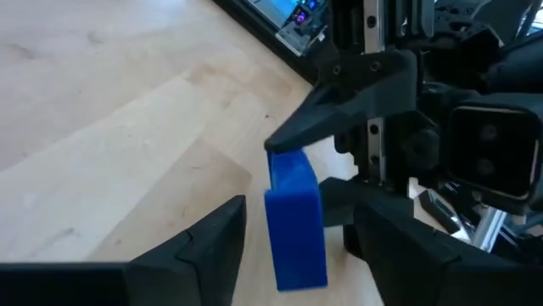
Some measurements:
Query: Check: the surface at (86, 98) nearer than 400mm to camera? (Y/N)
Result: Y
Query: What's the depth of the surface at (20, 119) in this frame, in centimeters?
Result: roughly 12.3cm
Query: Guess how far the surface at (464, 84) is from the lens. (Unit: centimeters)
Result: roughly 18.2cm
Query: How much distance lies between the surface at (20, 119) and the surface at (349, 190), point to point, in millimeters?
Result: roughly 166mm
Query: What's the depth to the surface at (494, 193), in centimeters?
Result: roughly 14.0cm
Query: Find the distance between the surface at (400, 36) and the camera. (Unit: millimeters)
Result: roughly 151mm
